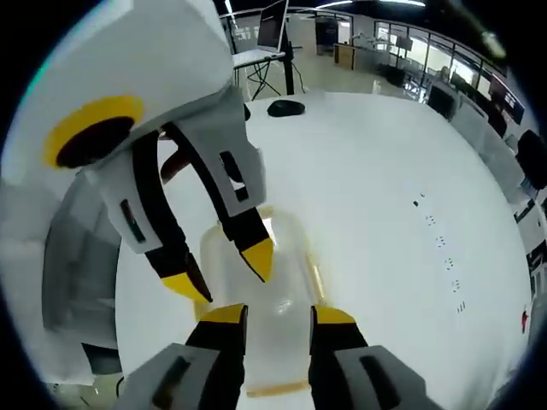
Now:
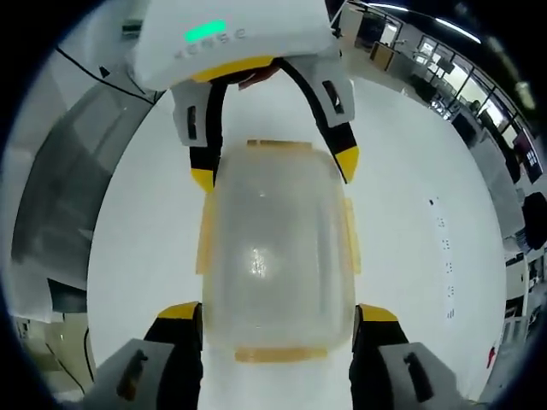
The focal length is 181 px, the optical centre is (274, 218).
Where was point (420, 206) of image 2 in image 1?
[404, 210]
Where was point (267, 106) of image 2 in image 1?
hidden
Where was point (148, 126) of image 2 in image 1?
hidden
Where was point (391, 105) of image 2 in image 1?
[359, 112]
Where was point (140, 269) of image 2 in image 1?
[159, 327]
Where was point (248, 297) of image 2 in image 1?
hidden
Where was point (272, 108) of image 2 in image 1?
hidden
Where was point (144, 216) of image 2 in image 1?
[153, 284]
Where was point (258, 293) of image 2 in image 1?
hidden
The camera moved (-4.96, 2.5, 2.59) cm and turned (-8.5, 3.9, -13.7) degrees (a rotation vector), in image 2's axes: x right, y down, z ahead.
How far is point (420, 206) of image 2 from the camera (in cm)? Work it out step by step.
In image 1: (404, 210)
Lens distortion: too large to triangulate
Depth ≈ 23.4 cm
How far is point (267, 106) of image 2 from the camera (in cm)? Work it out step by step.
In image 1: hidden, so can't triangulate
Depth ≈ 29.7 cm
